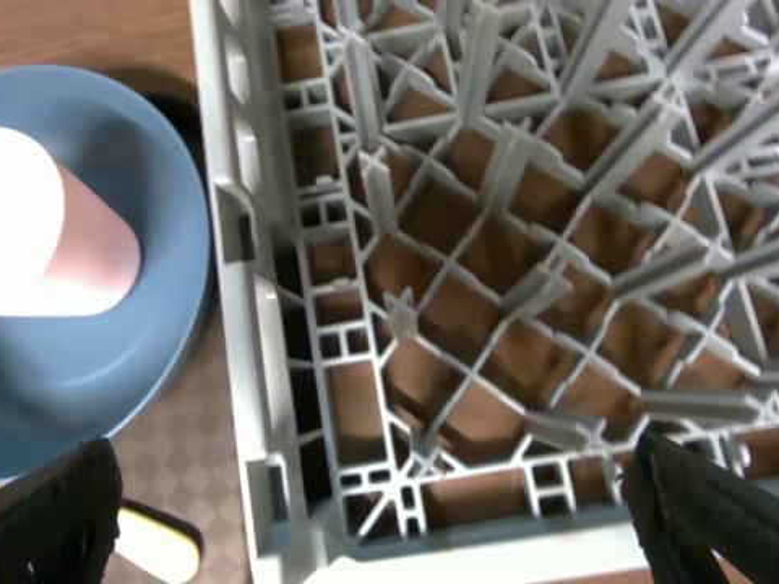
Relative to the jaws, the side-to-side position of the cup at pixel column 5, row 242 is 140 mm to the left.
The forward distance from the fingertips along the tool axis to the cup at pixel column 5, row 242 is 120 mm.
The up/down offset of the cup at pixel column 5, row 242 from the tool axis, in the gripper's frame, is 4 mm up.
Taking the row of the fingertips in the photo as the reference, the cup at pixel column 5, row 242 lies above it.
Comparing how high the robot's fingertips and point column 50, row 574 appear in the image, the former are higher.
